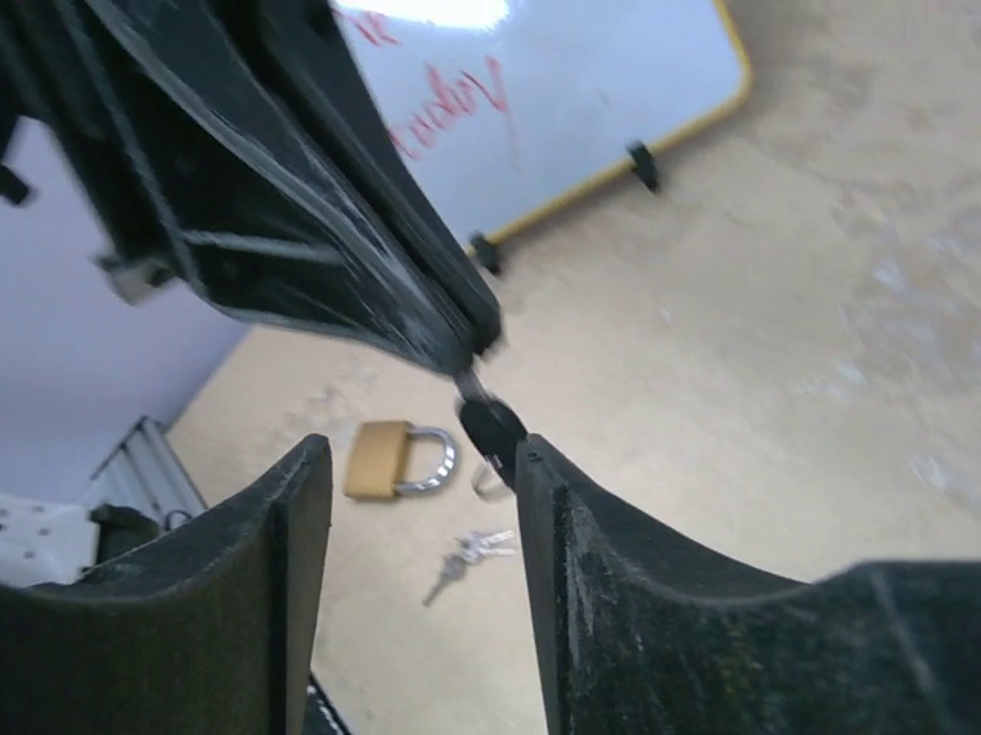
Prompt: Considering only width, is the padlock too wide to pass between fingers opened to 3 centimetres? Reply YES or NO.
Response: YES

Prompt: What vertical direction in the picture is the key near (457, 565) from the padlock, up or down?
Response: Down

